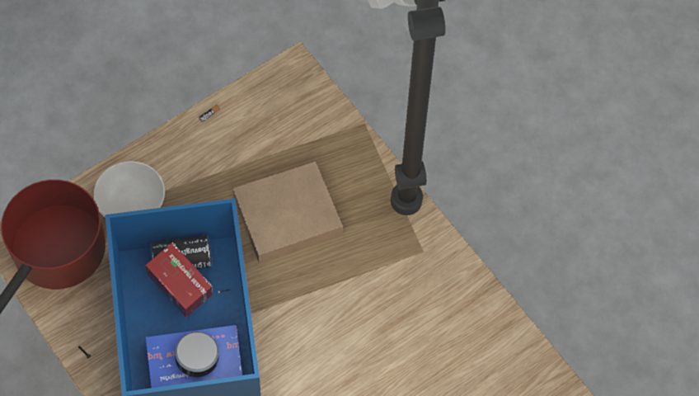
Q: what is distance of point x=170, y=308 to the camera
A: 9.7ft
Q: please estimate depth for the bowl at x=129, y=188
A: 10.1ft
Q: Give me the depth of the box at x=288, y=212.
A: 9.9ft
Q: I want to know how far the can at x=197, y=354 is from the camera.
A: 9.2ft
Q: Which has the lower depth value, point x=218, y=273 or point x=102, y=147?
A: point x=218, y=273
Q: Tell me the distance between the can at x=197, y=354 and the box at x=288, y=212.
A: 1.3ft
